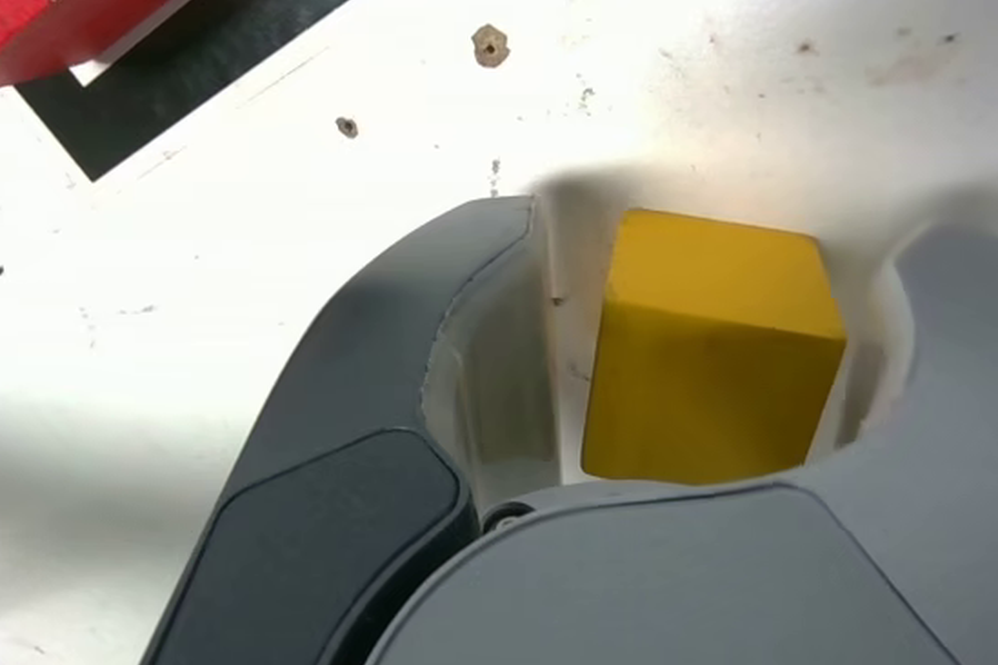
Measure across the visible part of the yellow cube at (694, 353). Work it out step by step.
True size ≈ 3.8 cm
Endpoints: (599, 339), (834, 375)
Size in pixels = √((834 − 599)² + (375 − 339)²) = 238 px
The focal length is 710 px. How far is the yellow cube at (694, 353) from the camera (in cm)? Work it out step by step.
Distance = focal length × true size ÷ size in pixels = 710 × 3.8 ÷ 238 = 11.3 cm
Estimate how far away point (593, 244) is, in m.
0.160
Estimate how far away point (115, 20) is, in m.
0.146
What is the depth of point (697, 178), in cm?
14.8
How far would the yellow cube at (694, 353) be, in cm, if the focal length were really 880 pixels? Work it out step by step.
Distance = focal length × true size ÷ size in pixels = 880 × 3.8 ÷ 238 = 14.1 cm
